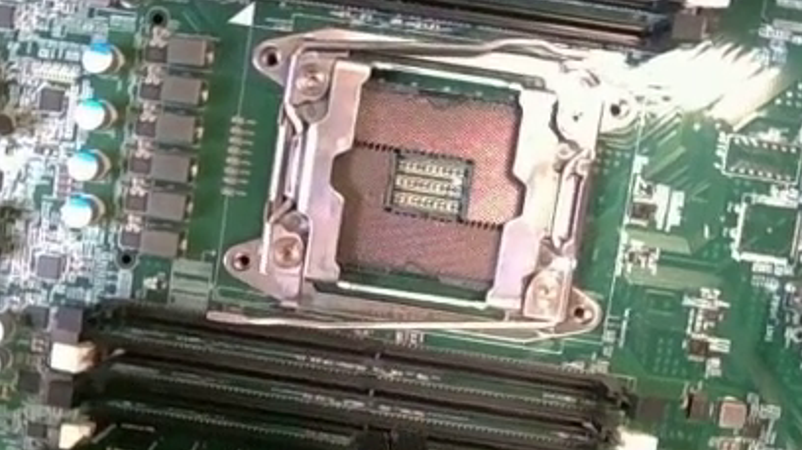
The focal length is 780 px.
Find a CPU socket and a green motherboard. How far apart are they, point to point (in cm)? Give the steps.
CPU socket: at (427, 193), depth ≈ 20.9 cm
Green motherboard: at (759, 189), depth ≈ 20.5 cm
Offset in the image plane ≈ 8.8 cm
Depth offset = 20.9 - 20.5 = 0.4 cm
Distance = √(offset in the image plane² + depth offset²) = √(8.8² + 0.4²) = 8.8 cm
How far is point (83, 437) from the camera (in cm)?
19.8
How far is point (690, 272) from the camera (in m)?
0.208
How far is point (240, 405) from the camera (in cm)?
21.2
